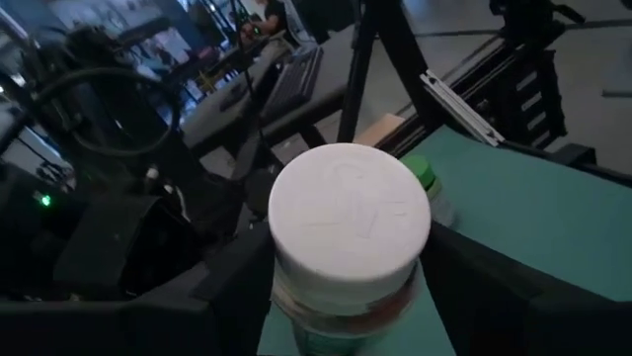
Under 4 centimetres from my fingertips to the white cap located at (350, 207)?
yes
